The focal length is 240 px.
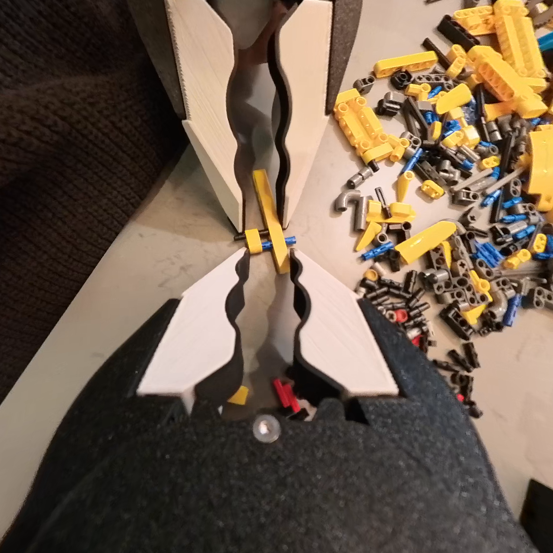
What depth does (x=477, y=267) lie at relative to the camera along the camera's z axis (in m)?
0.168

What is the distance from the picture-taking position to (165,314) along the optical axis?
0.087 m

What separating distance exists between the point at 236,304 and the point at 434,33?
0.964ft

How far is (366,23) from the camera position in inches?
8.07

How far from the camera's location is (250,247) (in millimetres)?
150

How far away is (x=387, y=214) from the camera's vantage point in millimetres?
168

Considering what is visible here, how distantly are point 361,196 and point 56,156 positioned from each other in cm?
17.4

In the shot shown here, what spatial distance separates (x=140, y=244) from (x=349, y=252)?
0.441 feet

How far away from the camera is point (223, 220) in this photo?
0.158 m

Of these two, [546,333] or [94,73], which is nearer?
[94,73]

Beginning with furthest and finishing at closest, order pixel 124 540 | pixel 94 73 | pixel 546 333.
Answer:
pixel 546 333, pixel 94 73, pixel 124 540

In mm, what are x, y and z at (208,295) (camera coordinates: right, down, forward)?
(-27, 8, 96)

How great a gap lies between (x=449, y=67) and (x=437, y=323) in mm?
211

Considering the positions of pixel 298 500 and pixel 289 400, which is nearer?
pixel 298 500

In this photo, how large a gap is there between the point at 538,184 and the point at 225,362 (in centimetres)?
25.2

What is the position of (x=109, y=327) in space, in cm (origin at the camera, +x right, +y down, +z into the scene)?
(-9.5, 2.9, 13.7)

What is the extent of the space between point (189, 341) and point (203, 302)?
0.019 metres

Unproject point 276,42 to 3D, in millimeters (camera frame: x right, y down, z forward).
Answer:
(0, -101, 104)

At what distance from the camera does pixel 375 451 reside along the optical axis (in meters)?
0.049

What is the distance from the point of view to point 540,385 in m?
0.166

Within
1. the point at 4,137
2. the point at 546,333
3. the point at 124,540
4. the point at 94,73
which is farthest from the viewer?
the point at 546,333

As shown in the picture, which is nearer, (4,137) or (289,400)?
(4,137)

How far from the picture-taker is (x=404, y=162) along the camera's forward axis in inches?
7.29
